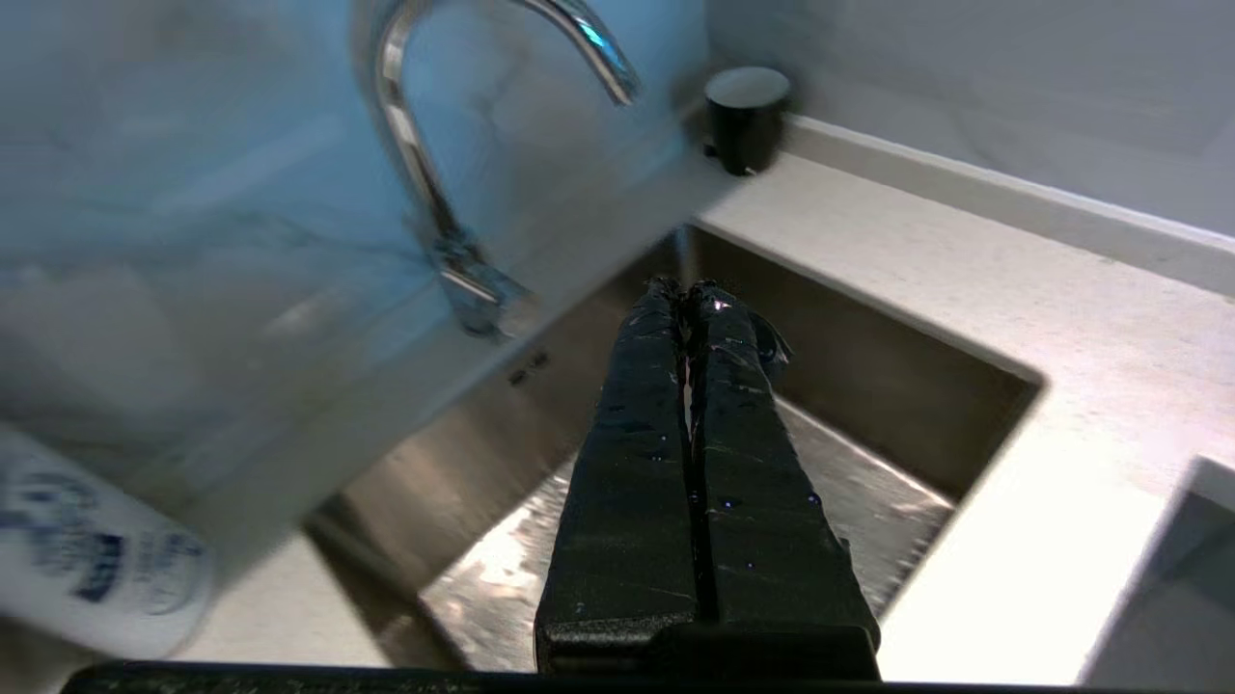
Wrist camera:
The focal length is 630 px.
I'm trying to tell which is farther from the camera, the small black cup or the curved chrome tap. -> the small black cup
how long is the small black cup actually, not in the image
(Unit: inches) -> roughly 4.6 in
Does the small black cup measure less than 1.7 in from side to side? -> no
